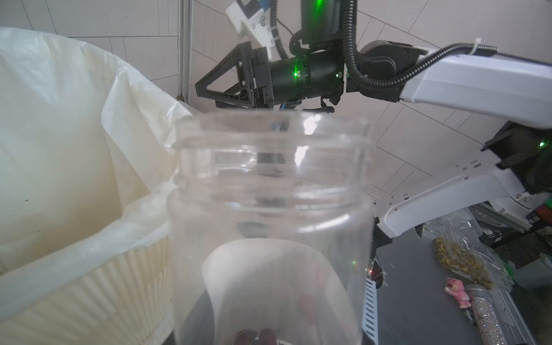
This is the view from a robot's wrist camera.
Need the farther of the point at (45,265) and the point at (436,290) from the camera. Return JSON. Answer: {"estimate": "point at (436,290)"}
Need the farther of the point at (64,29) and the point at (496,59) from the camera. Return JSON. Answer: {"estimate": "point at (64,29)"}
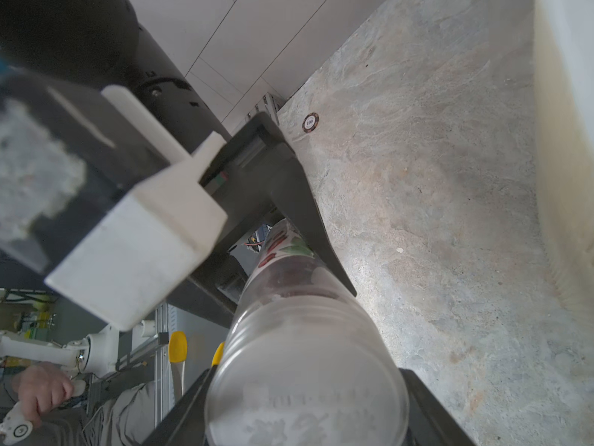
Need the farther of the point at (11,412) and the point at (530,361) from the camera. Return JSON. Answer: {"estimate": "point at (11,412)"}
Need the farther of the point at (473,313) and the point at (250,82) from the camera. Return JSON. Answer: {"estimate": "point at (250,82)"}
